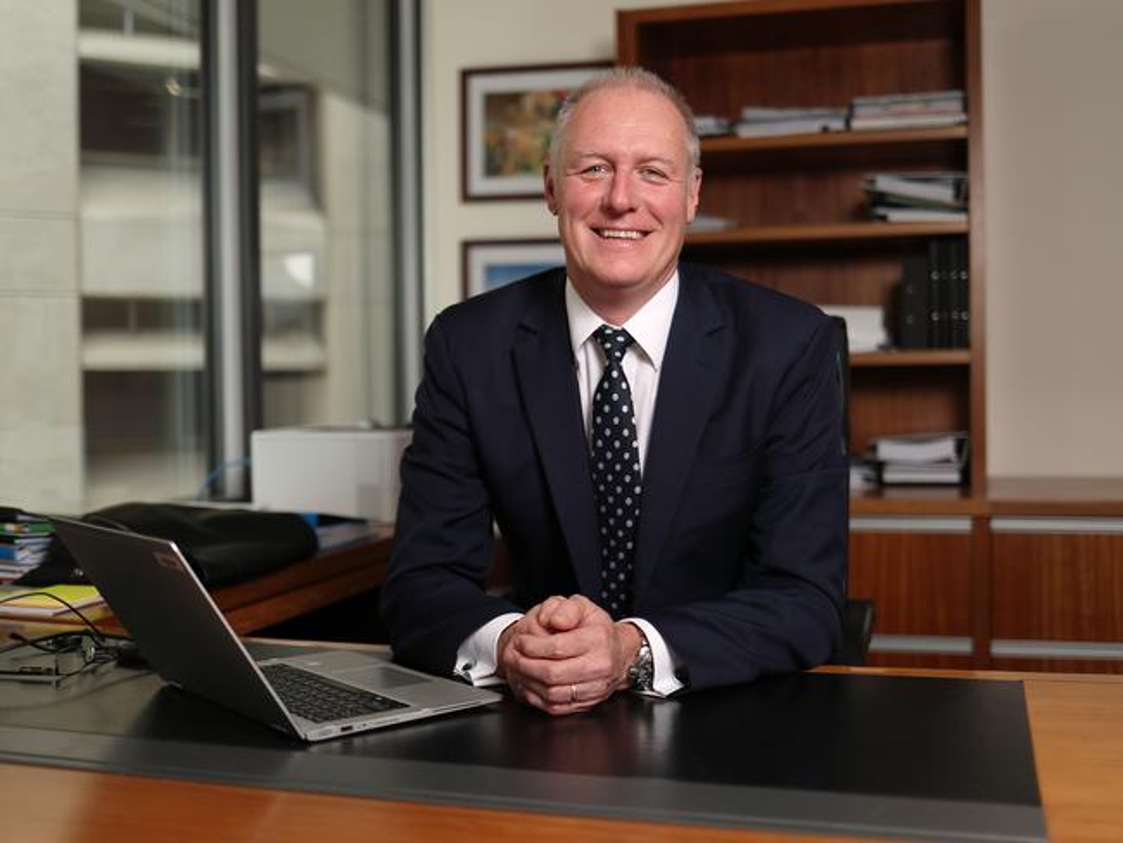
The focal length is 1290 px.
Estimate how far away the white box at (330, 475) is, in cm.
306.4
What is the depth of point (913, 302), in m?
3.60
